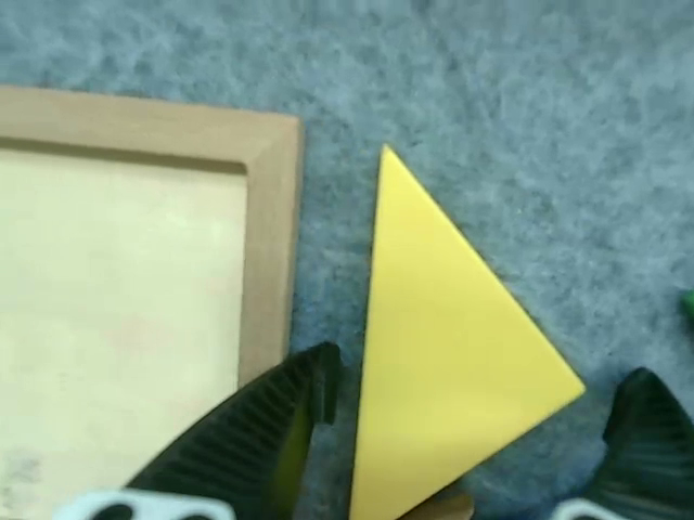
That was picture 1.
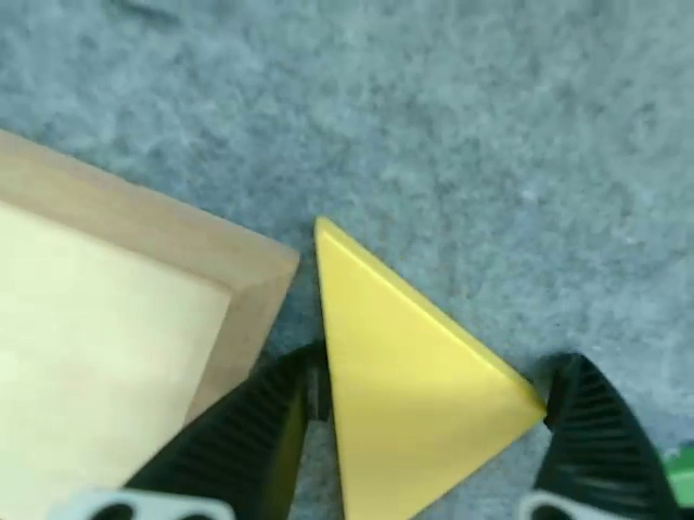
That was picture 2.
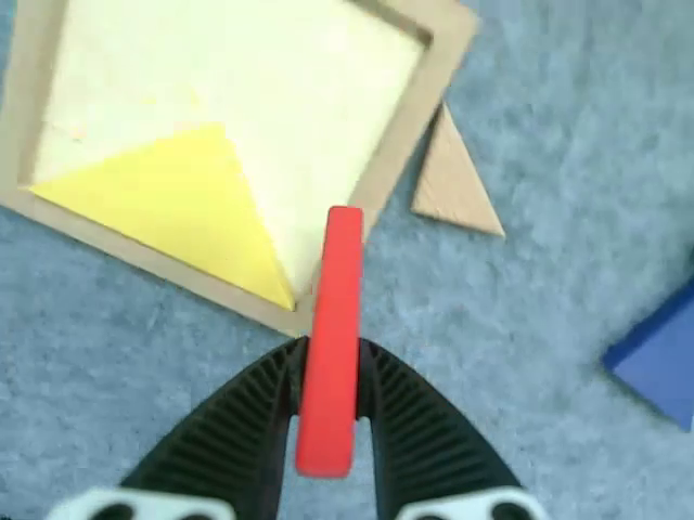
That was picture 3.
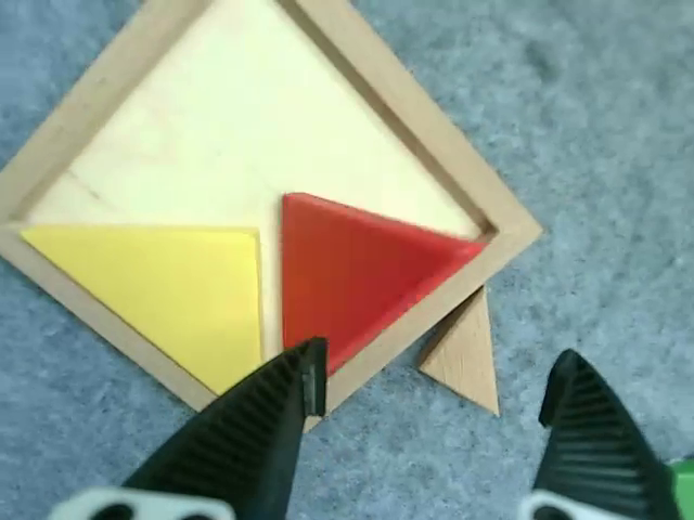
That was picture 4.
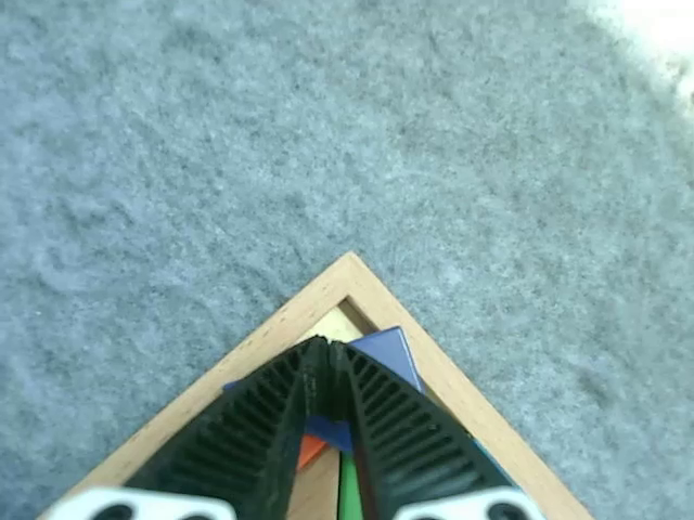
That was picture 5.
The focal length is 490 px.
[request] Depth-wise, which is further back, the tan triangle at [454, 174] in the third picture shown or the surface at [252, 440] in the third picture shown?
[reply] the tan triangle at [454, 174] in the third picture shown
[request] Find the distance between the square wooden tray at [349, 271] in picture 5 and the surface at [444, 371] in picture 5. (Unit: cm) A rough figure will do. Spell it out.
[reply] four centimetres
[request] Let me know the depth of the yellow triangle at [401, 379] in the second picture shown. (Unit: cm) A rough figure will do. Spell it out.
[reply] eleven centimetres
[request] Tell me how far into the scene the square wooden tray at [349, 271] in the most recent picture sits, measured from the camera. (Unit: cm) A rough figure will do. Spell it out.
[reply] fourteen centimetres
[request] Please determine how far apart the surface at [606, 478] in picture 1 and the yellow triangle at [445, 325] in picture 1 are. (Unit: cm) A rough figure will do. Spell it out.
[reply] four centimetres
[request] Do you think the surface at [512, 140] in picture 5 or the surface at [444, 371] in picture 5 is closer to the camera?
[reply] the surface at [444, 371] in picture 5
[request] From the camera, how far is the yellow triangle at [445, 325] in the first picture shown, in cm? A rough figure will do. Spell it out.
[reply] ten centimetres
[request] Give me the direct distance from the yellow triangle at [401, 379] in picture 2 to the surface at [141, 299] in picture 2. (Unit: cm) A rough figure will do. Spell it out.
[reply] six centimetres
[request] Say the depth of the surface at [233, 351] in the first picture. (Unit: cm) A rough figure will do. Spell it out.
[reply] eleven centimetres
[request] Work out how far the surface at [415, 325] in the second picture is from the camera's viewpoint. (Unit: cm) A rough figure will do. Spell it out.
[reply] ten centimetres
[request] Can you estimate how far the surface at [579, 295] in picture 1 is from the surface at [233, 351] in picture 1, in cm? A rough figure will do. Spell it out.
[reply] eight centimetres
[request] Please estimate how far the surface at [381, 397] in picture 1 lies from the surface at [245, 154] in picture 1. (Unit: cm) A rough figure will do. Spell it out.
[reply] six centimetres
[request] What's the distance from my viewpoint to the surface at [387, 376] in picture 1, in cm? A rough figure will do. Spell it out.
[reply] eleven centimetres
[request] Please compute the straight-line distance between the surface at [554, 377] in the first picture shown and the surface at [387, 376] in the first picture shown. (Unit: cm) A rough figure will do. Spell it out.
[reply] four centimetres
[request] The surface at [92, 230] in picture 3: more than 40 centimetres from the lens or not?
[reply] nope
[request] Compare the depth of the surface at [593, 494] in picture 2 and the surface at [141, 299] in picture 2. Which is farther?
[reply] the surface at [141, 299] in picture 2
